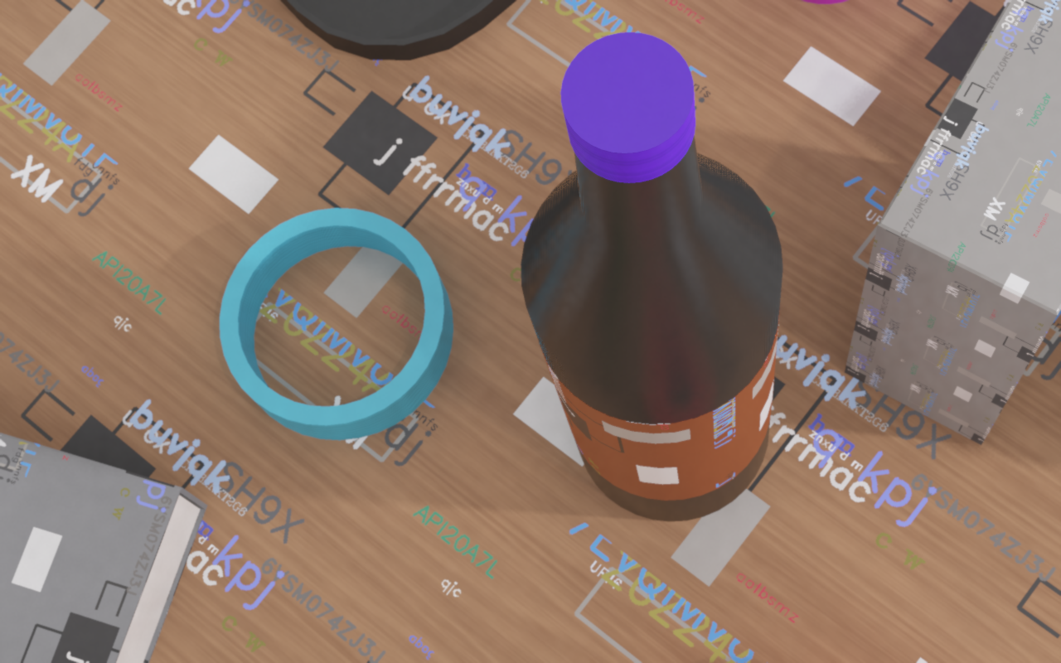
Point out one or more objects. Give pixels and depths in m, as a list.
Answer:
- bottle (654,290): 0.443 m

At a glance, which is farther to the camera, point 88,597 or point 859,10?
point 859,10

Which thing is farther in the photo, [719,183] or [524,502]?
[524,502]

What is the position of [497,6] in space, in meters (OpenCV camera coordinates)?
(-0.014, -0.140, 0.720)

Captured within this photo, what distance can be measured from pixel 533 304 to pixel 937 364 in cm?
18.1

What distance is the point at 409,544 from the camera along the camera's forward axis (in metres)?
0.660

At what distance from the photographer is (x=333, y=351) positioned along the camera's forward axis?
27.09 inches

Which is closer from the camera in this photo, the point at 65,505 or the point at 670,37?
the point at 65,505

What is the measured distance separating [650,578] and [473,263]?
14.9 centimetres

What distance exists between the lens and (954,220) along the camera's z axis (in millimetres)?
506

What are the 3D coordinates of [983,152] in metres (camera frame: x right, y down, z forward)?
(0.138, -0.055, 0.512)

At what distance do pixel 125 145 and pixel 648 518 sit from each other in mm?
280

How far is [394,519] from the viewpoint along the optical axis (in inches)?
26.13

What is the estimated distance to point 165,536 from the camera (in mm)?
645

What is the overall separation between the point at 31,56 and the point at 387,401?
0.797 ft

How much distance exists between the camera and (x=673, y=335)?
1.499 feet

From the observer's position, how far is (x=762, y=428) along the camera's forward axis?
1.946ft

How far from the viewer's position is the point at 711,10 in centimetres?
71.6
